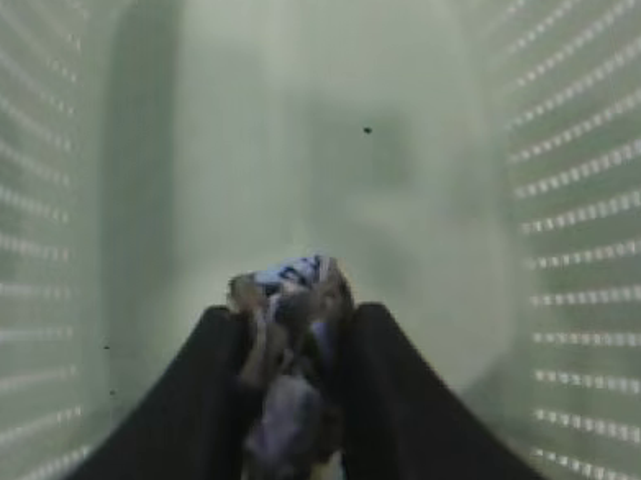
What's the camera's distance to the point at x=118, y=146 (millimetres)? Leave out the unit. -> 240
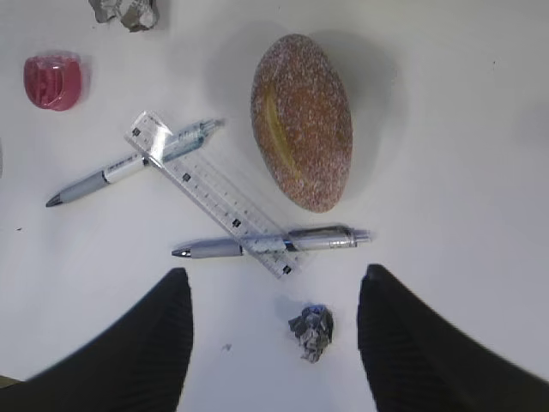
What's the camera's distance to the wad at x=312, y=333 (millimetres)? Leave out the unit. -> 293
